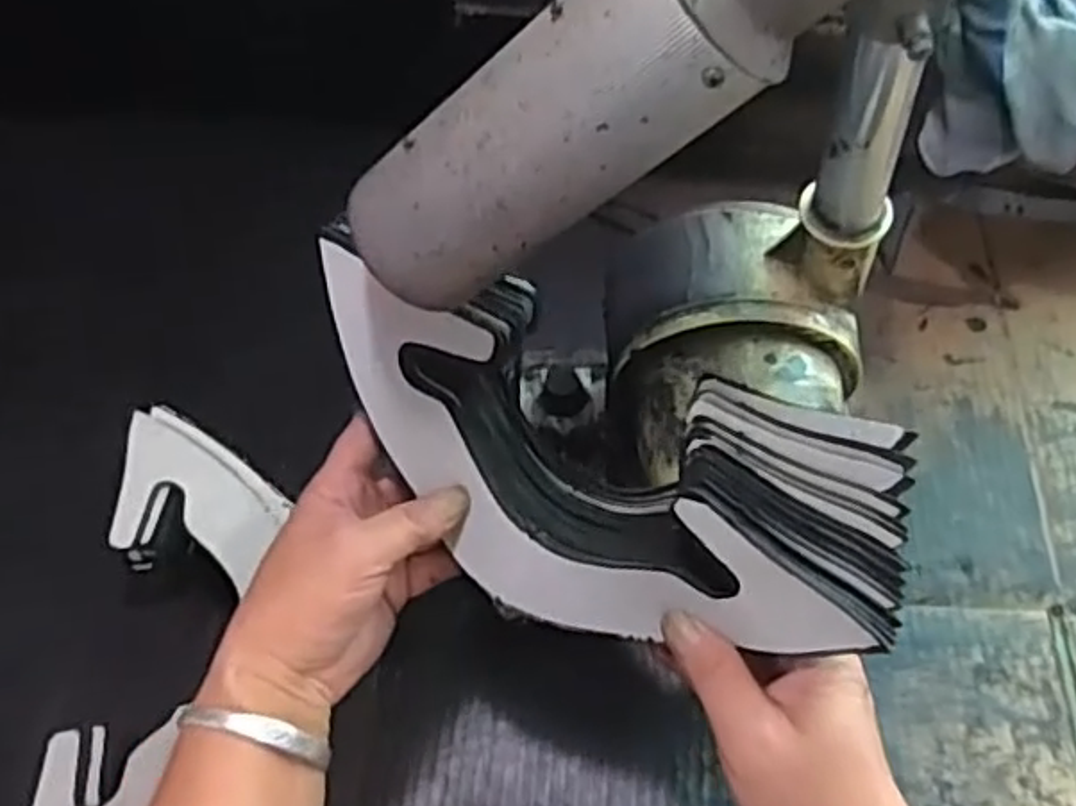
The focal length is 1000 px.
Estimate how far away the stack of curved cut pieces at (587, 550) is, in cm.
42.1
